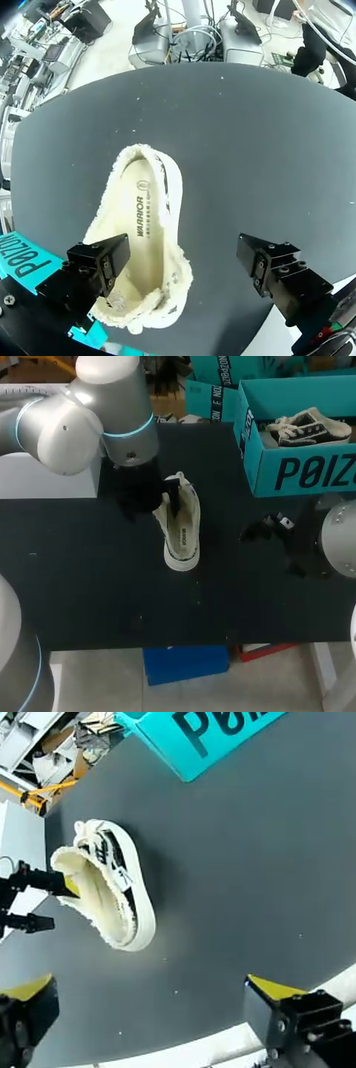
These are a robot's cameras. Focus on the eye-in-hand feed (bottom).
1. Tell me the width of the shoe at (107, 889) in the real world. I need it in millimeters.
132 mm
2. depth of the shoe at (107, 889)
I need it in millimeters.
371 mm
